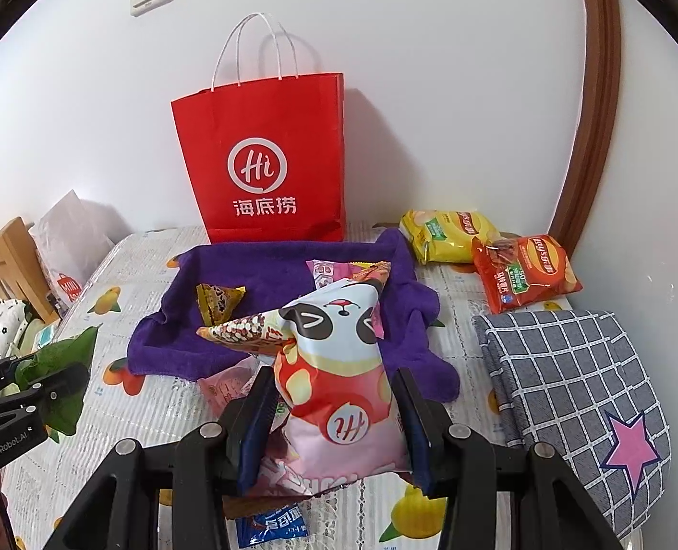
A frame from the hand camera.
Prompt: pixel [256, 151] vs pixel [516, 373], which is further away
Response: pixel [256, 151]

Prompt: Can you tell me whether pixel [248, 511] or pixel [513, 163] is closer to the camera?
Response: pixel [248, 511]

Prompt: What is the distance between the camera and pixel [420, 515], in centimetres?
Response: 18.9

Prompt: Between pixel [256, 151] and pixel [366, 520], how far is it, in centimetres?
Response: 43.6

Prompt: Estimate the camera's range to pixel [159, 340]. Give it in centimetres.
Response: 31.3

